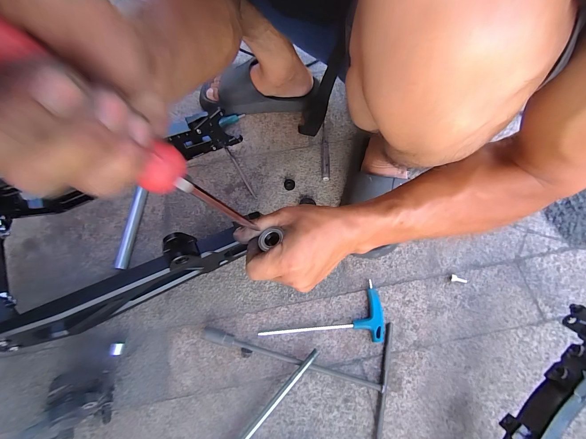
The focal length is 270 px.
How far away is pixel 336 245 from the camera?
0.830ft

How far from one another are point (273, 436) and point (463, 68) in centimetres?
46.6

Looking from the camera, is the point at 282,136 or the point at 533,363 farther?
the point at 282,136

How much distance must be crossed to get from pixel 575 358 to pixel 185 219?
0.586 meters

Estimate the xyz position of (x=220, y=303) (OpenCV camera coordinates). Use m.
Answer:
(-0.120, 0.138, 0.449)

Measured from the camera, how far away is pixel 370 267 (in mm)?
467

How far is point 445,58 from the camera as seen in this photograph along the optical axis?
4.90 inches

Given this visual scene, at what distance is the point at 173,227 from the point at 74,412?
0.922ft

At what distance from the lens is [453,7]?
0.383 feet

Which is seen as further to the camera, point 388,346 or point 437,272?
point 437,272

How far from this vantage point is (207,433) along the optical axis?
38.4 centimetres

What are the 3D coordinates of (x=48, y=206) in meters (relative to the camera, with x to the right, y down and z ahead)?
(-0.433, -0.022, 0.483)

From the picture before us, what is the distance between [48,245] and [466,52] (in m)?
0.635

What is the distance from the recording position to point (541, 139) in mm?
203

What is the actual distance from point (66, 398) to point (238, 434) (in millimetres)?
226

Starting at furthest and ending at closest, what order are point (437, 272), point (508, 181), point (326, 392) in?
1. point (437, 272)
2. point (326, 392)
3. point (508, 181)

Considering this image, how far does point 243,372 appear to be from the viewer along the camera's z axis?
0.411 meters

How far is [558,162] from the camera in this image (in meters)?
0.201

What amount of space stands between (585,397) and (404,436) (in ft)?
0.697

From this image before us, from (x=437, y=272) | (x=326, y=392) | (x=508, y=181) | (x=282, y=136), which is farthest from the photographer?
(x=282, y=136)

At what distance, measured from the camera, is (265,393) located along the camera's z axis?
1.315 feet

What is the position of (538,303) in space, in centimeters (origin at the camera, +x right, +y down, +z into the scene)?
(39.5, 13.5, 43.8)

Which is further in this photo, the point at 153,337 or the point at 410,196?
the point at 153,337
